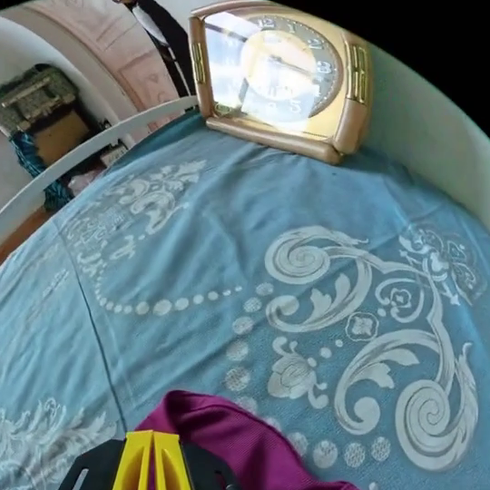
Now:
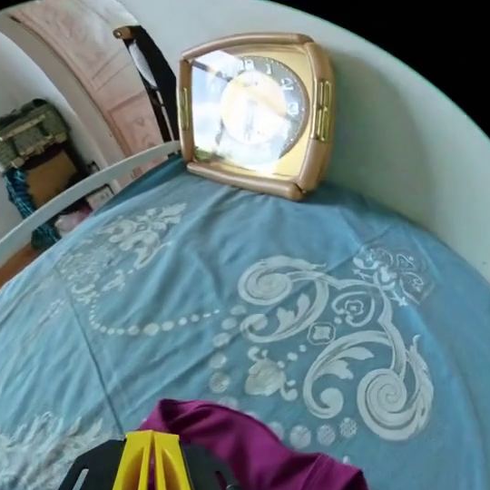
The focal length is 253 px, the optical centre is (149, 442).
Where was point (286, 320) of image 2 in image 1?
[321, 306]
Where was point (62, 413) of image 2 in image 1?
[65, 401]
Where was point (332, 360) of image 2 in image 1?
[372, 362]
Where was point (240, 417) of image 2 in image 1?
[258, 426]
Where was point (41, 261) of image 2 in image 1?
[48, 226]
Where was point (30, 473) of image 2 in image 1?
[34, 464]
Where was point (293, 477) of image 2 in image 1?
out of view
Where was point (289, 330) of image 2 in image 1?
[323, 319]
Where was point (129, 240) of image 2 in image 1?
[140, 202]
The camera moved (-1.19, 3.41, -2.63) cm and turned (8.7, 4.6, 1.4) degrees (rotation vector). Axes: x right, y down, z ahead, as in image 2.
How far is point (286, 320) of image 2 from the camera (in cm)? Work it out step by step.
Match in image 1: (321, 306)
Lens distortion: too large to triangulate
Depth ≈ 22.1 cm
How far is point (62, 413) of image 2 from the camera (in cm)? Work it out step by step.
Match in image 1: (65, 401)
Lens distortion: small
Without the rotation = (65, 401) rotated by (-8.7, -4.6, -1.4) degrees = (42, 441)
Shift in y = 441 - 413 = 28 px
Pixels from centre = 441 - 442 = -1 px
Depth = (focal length * move down - pixels from centre * move ahead) / shift = (253 * 3.41 - (-1) * (-2.63)) / 28 = (862.73 - 2.63) / 28 = 860.1 / 28 = 30.7 cm
